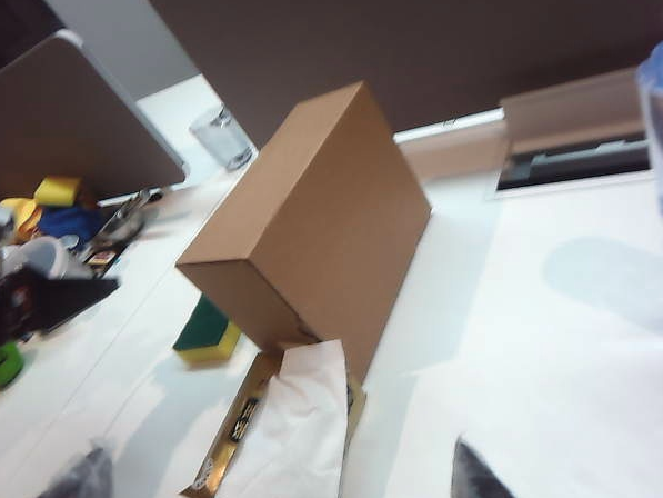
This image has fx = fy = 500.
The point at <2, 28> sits 197.5 cm from the camera.
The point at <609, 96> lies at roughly 52.4 cm from the camera.
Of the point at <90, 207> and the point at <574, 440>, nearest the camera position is the point at <574, 440>.
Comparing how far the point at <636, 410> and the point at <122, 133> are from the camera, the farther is the point at <122, 133>.
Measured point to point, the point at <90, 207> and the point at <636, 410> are 106.7 cm apart.
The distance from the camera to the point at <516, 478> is 33.4 cm.
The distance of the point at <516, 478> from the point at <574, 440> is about 4.6 cm.
